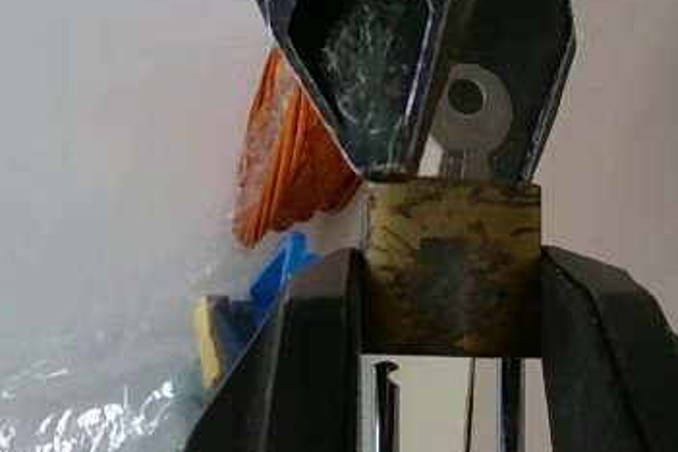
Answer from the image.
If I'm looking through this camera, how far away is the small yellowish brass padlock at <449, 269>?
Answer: 9.5 centimeters
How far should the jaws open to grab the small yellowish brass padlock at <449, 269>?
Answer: 2.2 centimeters
